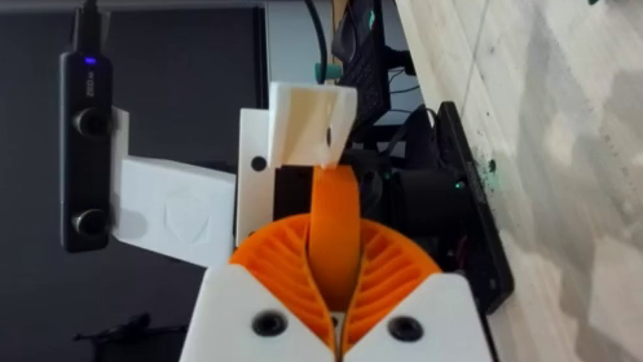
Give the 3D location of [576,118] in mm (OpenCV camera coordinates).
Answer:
(147, -36, 272)

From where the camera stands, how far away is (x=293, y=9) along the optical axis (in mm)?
2503

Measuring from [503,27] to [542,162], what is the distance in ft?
0.367

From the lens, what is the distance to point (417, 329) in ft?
0.414

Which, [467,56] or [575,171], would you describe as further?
[467,56]

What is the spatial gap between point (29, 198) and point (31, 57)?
0.709 meters

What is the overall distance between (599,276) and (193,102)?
2165 mm

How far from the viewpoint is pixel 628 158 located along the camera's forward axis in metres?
0.232

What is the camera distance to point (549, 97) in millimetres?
298

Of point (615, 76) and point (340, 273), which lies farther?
point (615, 76)

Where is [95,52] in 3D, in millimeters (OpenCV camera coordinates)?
(-131, -75, 278)

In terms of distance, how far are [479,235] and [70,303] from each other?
198.5 centimetres

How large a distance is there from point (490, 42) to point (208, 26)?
7.273ft

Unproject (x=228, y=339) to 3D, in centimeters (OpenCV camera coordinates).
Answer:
(-2.4, 4.1, 12.1)

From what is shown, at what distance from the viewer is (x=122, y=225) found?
29.7cm

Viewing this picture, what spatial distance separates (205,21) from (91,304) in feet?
4.674

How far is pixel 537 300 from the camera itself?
32.5cm

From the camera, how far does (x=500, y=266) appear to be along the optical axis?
0.363 m

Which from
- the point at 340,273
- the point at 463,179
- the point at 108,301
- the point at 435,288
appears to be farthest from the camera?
the point at 108,301

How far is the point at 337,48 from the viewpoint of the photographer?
1.066 meters

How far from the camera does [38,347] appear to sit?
1879 mm

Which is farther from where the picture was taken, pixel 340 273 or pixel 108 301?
pixel 108 301

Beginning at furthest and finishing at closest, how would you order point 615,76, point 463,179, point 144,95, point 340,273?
point 144,95, point 463,179, point 615,76, point 340,273
